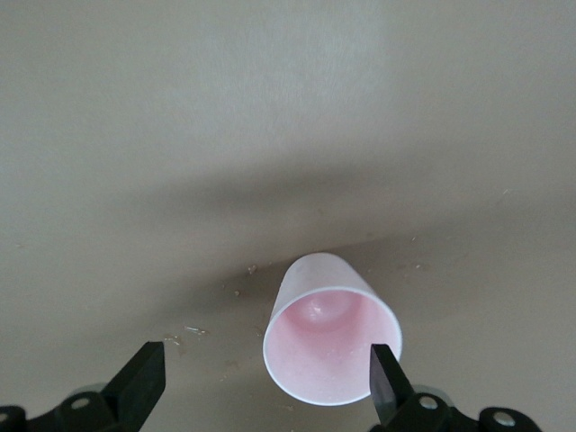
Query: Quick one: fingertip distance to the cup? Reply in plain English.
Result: The separation between the fingertips and the cup measures 4.5 inches.
